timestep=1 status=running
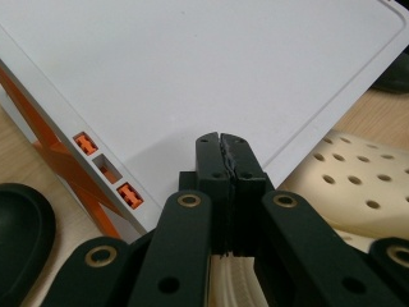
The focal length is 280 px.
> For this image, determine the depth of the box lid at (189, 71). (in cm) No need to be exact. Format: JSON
{"value_cm": 13}
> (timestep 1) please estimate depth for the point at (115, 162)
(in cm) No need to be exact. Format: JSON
{"value_cm": 10}
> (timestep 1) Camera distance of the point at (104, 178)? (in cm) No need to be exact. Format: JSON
{"value_cm": 10}
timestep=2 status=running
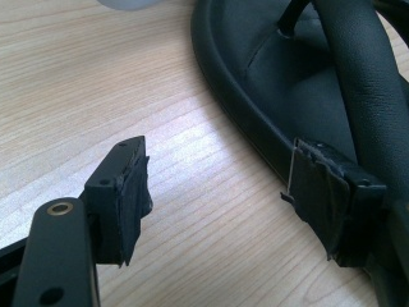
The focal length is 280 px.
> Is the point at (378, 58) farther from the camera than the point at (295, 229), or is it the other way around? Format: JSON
{"value": "point at (295, 229)"}
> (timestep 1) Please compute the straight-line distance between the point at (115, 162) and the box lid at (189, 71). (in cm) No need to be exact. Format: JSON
{"value_cm": 6}
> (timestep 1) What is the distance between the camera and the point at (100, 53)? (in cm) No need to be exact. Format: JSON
{"value_cm": 13}
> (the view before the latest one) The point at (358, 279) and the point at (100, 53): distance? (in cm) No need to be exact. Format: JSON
{"value_cm": 13}
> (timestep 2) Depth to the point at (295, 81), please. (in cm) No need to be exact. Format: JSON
{"value_cm": 17}
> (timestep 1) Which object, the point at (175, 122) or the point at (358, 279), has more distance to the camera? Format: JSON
{"value": "point at (175, 122)"}
